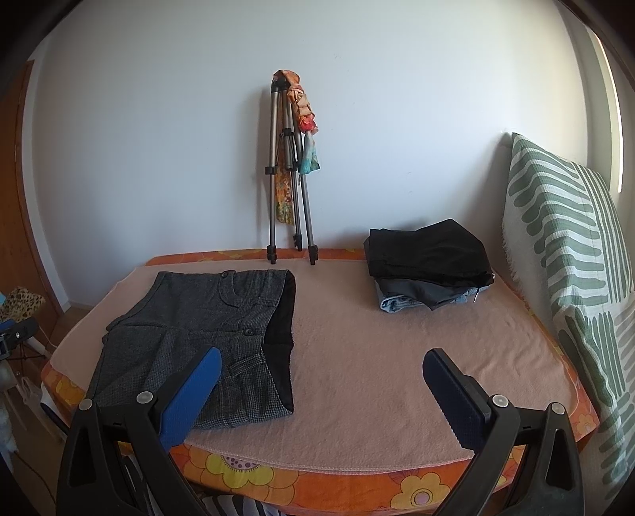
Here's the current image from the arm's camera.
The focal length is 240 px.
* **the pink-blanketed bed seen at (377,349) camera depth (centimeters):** 39.9
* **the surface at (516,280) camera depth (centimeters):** 53.2
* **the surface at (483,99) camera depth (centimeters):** 48.0
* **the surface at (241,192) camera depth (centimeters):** 65.8
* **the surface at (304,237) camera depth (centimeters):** 74.2
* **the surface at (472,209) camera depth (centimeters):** 67.2
